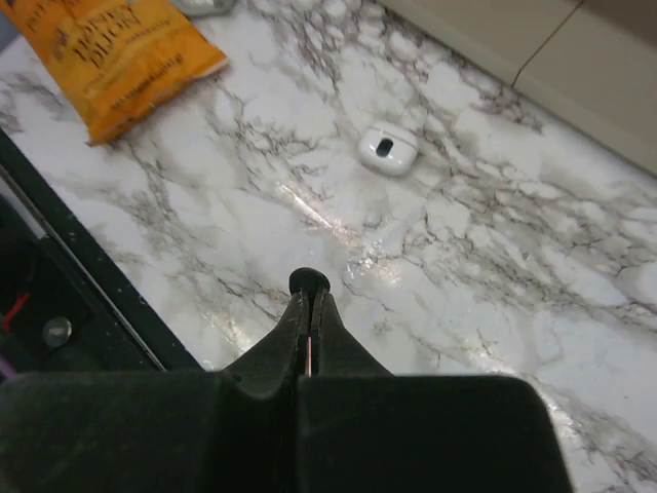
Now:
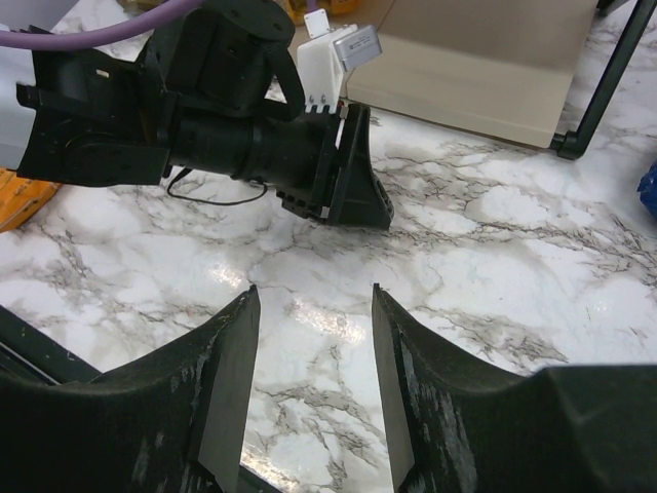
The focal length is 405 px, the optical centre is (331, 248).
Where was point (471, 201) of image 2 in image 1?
[628, 268]
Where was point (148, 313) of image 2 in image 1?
[227, 283]
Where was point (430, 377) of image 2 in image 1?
on the gripper
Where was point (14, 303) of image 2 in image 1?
[96, 227]
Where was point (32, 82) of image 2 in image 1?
moved
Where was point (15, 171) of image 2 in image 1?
moved
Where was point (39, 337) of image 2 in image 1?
[115, 271]
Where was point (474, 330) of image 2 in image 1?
[582, 422]
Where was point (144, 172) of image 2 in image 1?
moved
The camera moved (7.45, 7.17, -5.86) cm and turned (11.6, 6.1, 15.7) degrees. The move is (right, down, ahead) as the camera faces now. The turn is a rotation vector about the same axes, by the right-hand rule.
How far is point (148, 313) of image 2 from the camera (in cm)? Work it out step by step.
Match in image 1: (227, 283)
Lens distortion: small
Corrected for the turn = (227, 283) rotated by (-11.6, -6.1, -15.7) degrees = (200, 406)
Shift in y = 406 − 313 = 93 px
Pixels from centre = 406 − 248 = 158 px
Depth = (focal length × move down − pixels from centre × move ahead) ÷ shift = (405 × 7.17 − 158 × (-5.86)) ÷ 93 = (2903.85 − (-925.88)) ÷ 93 = 3829.73 ÷ 93 = 41.2 cm
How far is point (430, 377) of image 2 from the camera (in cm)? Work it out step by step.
Match in image 1: it moves with the camera, so can't triangulate
Depth by eye ≈ 7.2 cm
